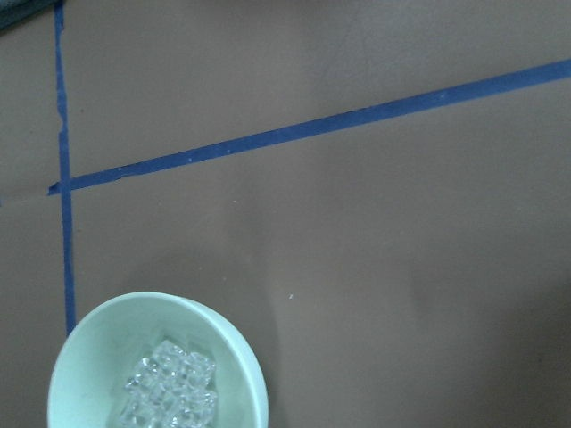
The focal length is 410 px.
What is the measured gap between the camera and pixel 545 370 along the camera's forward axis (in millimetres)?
214

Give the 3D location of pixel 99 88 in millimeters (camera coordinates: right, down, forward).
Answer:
(-148, -98, 325)

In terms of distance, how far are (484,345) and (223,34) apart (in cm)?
26.0

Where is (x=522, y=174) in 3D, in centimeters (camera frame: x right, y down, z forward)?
(12.9, -2.1, 22.5)

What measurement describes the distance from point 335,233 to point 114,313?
0.478ft

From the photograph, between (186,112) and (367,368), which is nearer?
(367,368)

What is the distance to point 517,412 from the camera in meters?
0.216

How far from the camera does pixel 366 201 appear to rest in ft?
0.823

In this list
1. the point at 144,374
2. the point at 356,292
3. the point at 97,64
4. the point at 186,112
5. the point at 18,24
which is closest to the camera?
the point at 356,292

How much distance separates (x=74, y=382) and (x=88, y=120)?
7.59 inches

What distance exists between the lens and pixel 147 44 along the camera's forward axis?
314 mm

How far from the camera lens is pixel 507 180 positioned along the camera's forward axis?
22.7 cm

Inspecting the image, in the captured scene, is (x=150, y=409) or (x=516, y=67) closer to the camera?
(x=516, y=67)

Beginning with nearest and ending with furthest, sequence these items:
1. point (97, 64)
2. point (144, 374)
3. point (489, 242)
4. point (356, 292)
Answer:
point (489, 242)
point (356, 292)
point (144, 374)
point (97, 64)

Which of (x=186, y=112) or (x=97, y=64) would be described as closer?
(x=186, y=112)

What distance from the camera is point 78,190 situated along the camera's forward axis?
0.323m

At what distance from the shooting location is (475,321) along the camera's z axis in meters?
0.226

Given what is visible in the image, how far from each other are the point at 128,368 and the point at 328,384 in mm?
131

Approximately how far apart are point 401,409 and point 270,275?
0.357 feet

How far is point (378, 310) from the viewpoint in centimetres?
24.3

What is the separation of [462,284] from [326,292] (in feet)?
0.256

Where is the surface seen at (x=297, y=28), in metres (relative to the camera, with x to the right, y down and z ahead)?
(0.007, -0.123, 0.275)

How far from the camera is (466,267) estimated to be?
9.07 inches
